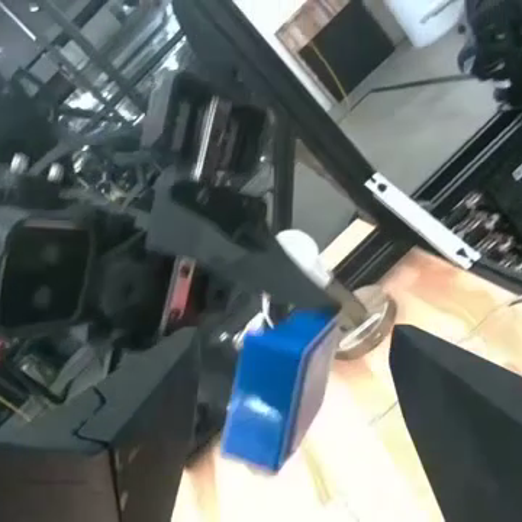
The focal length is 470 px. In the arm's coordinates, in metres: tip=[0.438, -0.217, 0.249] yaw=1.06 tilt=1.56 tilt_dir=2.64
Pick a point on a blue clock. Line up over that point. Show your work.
Blue clock: at (280, 390)
Where the gripper would land: below the picture
Gap right in the picture ≈ -0.015 m
Gap up in the picture ≈ 0.008 m
Picture right, in the arm's axes = (cos(yaw), sin(yaw)) = (cos(1.06), sin(1.06)) = (0.489, 0.872)
Picture up, in the arm's axes = (-sin(yaw), cos(yaw)) = (-0.872, 0.489)
Move = gap right × picture right + gap up × picture up = -0.015 × (0.489, 0.872) + 0.008 × (-0.872, 0.489) = (-0.014, -0.009) m
Goal = tip + move = (0.438, -0.217) + (-0.014, -0.009) = (0.424, -0.226) m
Distance to move = √((-0.014)² + (-0.009)²) = 0.017 m
Already lined up (within 0.02 m)? 0.017 < 0.02, so yes
